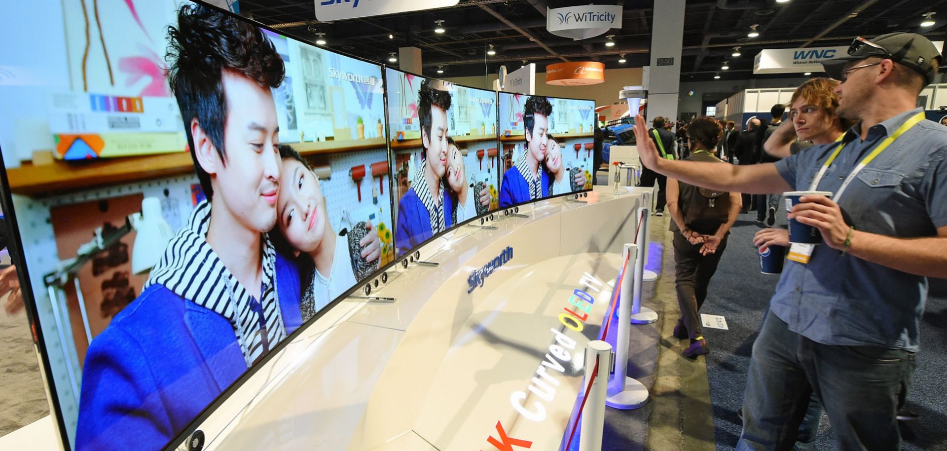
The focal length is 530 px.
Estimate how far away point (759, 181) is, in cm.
178.3
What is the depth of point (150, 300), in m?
0.945
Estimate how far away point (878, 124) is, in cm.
139.2
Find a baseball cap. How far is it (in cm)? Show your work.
Location: (890, 50)
Edge pixels: (822, 62), (938, 51)
Apparent span = √((938 - 822)² + (62 - 51)²) = 117 px
Actual span ≈ 30.0 cm
Depth = focal length · actual span / apparent span = 530 · 30.0 / 117 = 135.9 cm
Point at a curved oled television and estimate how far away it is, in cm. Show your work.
Location: (440, 154)
Edge pixels: (438, 234), (440, 81)
Apparent span = √((440 - 438)² + (234 - 81)²) = 153 px
Actual span ≈ 67.7 cm
Depth = focal length · actual span / apparent span = 530 · 67.7 / 153 = 234.5 cm
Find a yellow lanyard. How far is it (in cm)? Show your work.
Location: (865, 159)
Edge pixels: (811, 190), (923, 115)
Apparent span = √((923 - 811)² + (190 - 115)²) = 135 px
Actual span ≈ 34.9 cm
Depth = focal length · actual span / apparent span = 530 · 34.9 / 135 = 137.0 cm
